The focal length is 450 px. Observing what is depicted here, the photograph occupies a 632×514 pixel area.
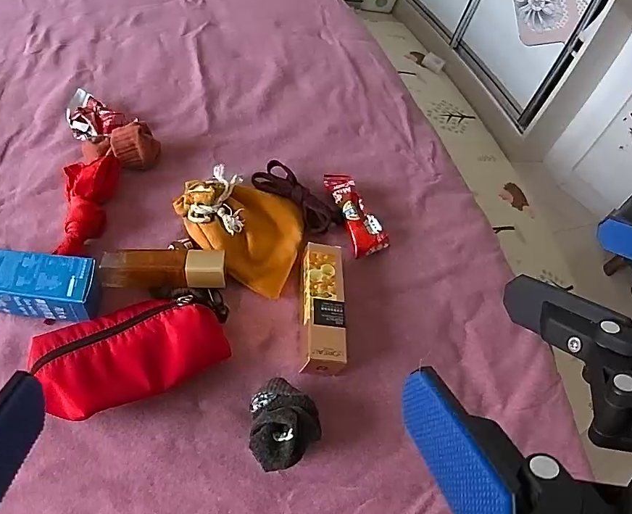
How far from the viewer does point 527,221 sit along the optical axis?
1.422 meters

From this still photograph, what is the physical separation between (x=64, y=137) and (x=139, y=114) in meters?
0.101

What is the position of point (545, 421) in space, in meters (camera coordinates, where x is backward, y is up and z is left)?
(-0.442, -0.185, -0.274)

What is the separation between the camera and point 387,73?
0.710 m

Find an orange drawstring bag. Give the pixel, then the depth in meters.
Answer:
(251, 230), 0.444 meters

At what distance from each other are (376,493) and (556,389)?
0.888ft

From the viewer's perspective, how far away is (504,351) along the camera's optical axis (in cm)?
48.2

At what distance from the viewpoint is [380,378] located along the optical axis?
0.418 meters

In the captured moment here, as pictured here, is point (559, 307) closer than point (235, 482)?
Yes

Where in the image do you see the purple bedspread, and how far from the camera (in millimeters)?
[222,6], 703 millimeters

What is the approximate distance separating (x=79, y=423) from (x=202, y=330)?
0.446 ft

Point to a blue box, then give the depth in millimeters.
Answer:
[12, 281], 318 millimeters

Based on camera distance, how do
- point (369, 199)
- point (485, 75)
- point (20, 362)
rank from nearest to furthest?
point (20, 362), point (369, 199), point (485, 75)

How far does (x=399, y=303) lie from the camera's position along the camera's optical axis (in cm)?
47.1

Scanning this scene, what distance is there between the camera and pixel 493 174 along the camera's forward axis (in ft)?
4.895

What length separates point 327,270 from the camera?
0.426 metres

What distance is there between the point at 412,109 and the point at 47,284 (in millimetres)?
582

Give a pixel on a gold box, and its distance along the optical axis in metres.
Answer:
(324, 307), 0.402 metres

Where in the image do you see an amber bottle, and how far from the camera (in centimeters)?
(161, 268), 38.1 centimeters

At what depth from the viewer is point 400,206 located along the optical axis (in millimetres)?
550

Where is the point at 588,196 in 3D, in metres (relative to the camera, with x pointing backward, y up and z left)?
(-1.572, 0.232, -1.138)

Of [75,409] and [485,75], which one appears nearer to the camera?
[75,409]

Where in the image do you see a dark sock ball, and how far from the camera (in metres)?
(284, 423), 0.322 metres
